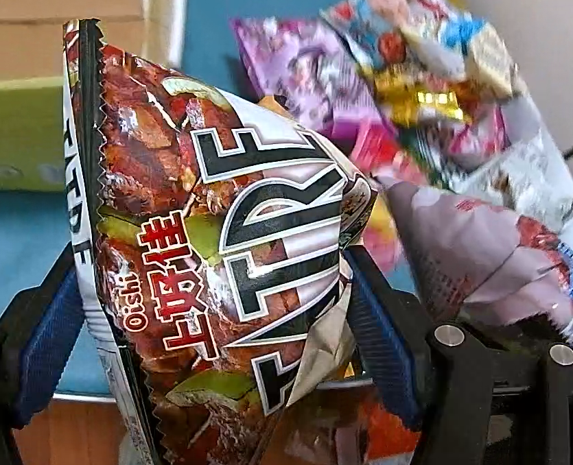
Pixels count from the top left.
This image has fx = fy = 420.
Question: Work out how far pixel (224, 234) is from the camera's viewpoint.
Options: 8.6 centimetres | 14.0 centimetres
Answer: 8.6 centimetres

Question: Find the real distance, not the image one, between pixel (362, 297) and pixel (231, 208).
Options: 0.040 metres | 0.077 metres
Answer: 0.040 metres

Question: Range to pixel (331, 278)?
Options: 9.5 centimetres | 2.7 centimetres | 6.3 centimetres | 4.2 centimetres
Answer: 9.5 centimetres

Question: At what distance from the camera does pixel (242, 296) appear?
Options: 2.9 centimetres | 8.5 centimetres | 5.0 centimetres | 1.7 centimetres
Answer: 8.5 centimetres

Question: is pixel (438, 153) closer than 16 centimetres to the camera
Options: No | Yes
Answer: No

